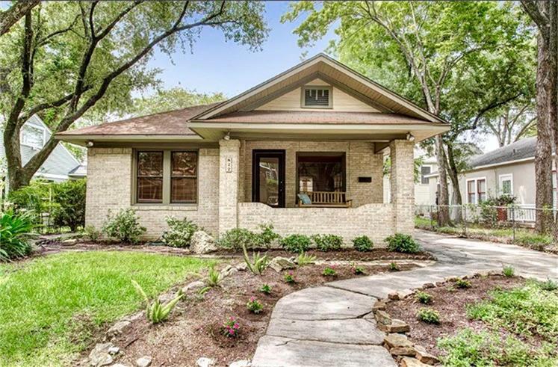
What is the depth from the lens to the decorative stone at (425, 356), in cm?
290.4
